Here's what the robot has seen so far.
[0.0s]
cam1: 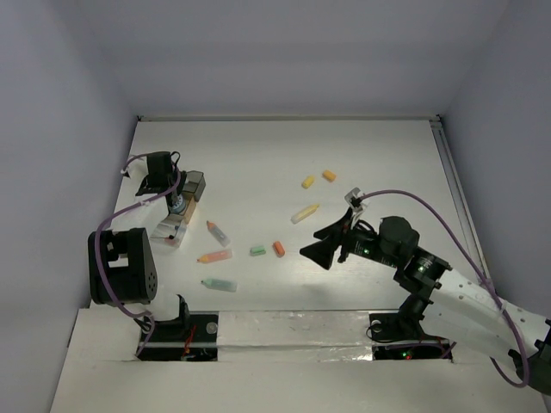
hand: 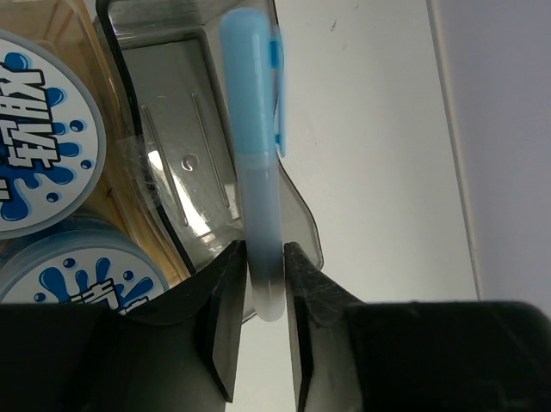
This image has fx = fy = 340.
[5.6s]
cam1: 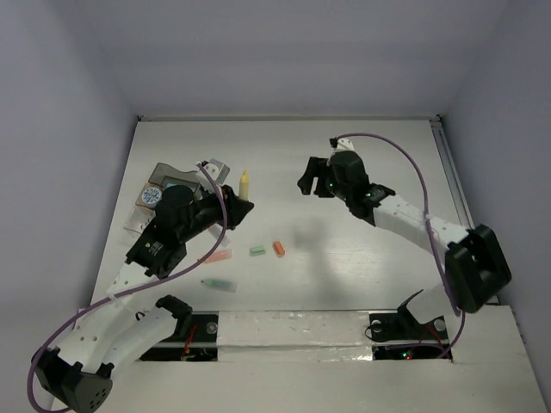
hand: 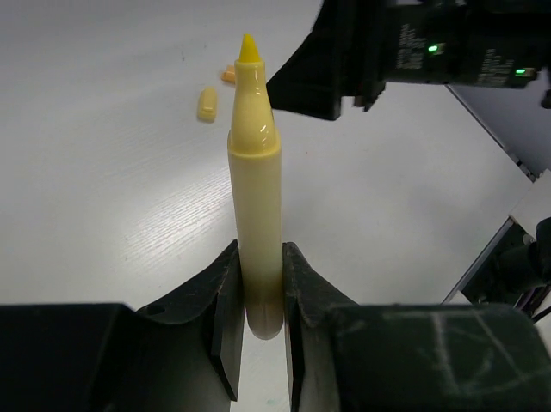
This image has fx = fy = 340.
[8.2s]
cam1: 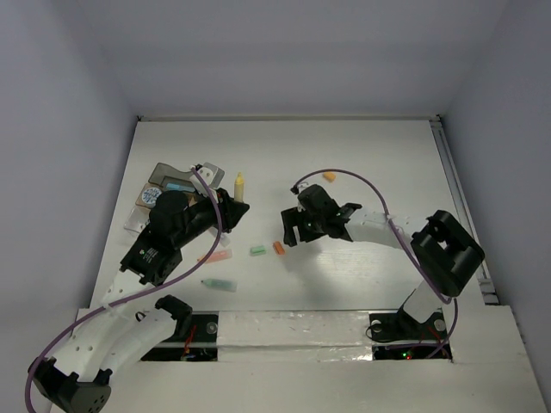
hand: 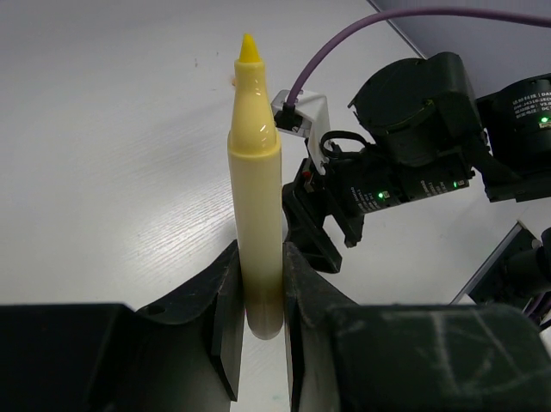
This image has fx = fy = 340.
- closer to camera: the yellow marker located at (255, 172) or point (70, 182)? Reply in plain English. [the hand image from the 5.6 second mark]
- Should be the yellow marker located at (255, 172).
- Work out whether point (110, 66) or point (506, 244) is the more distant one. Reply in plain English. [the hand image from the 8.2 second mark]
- Point (506, 244) is further.
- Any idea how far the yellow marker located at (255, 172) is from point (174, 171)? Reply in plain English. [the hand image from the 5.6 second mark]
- 35.2 cm
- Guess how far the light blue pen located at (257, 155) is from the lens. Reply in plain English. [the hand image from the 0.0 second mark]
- That's 11.2 cm.
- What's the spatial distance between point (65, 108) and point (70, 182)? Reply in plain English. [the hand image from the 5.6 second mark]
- It comes to 10.2 cm.
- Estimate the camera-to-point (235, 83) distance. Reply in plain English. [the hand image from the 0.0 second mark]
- 10.0 cm from the camera.
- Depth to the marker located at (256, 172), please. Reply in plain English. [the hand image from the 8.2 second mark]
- 9.2 cm, roughly.
